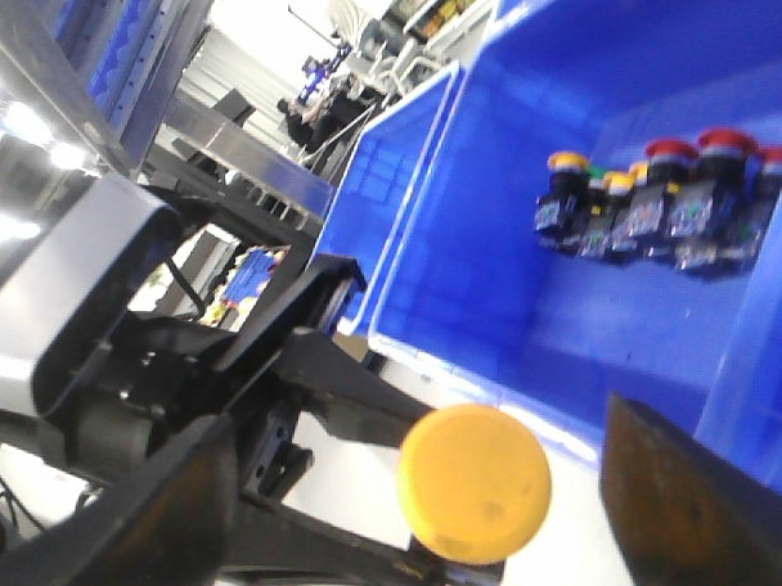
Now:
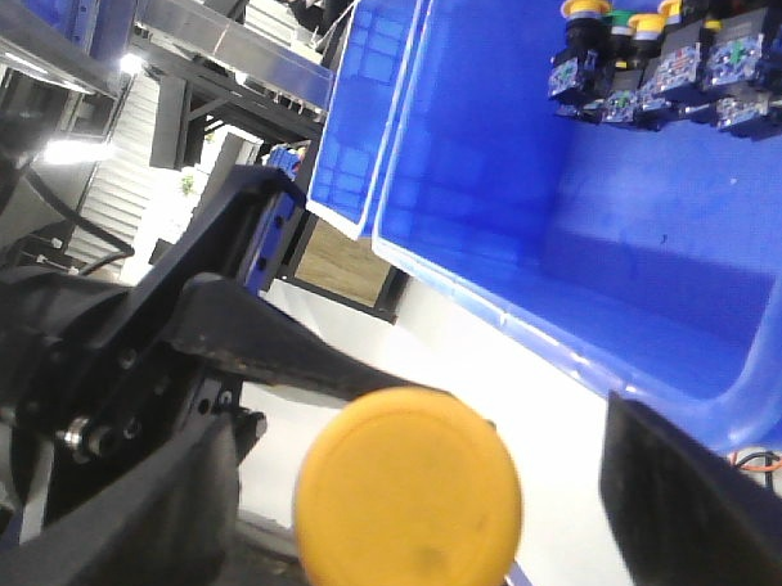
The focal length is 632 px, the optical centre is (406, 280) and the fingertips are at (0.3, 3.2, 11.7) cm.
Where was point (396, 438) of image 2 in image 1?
[468, 431]
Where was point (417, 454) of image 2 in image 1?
[482, 442]
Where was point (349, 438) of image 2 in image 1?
[436, 431]
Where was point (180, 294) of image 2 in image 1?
[286, 338]
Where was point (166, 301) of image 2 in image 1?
[266, 345]
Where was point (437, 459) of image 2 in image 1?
[497, 446]
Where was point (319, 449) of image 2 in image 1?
[413, 433]
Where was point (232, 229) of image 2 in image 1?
[314, 299]
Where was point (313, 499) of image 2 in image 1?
[412, 468]
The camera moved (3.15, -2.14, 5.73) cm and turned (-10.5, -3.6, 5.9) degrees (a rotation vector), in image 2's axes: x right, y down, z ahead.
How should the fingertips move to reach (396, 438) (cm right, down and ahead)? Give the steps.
Same point in image 1: (468, 431)
Lens distortion: small
Corrected for the turn = (468, 431) rotated by (10.5, 3.6, -5.9) degrees = (515, 304)
Disparity in y = 304 − 438 = -134 px
Pixels from centre = 304 − 280 = 24 px
Depth = (focal length × move down − pixels from centre × move ahead) ÷ disparity = (632 × (-2.14) − 24 × 5.73) ÷ (-134) = (-1352.48 − 137.52) ÷ (-134) = -1490 ÷ (-134) = 11.1 cm
Right of the camera = (x − centre x) × depth ÷ focal length = (396 − 406) × 11.1 ÷ 632 = -0.2 cm
Down from the camera = (y − centre y) × depth ÷ focal length = (438 − 280) × 11.1 ÷ 632 = 2.8 cm
Offset = (right, down, depth) − fingertips = (-0.2, 2.8, 11.1) − (0.3, 3.2, 11.7) = (-0.5, -0.4, -0.6) cm
Is that point where the fingertips would close? yes
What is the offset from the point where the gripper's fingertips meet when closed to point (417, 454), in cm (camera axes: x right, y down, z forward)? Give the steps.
Same point in image 1: (482, 442)
Lens distortion: small
Corrected for the turn = (482, 442) rotated by (10.5, 3.6, -5.9) degrees = (530, 314)
Disparity in y = 314 − 454 = -140 px
Pixels from centre = 314 − 280 = 34 px
Depth = (focal length × move down − pixels from centre × move ahead) ÷ disparity = (632 × (-2.14) − 34 × 5.73) ÷ (-140) = (-1352.48 − 194.82) ÷ (-140) = -1547.3 ÷ (-140) = 11.1 cm
Right of the camera = (x − centre x) × depth ÷ focal length = (417 − 406) × 11.1 ÷ 632 = 0.2 cm
Down from the camera = (y − centre y) × depth ÷ focal length = (454 − 280) × 11.1 ÷ 632 = 3.1 cm
Offset = (right, down, depth) − fingertips = (0.2, 3.1, 11.1) − (0.3, 3.2, 11.7) = (-0.1, -0.1, -0.6) cm
Is that point where the fingertips would close? yes
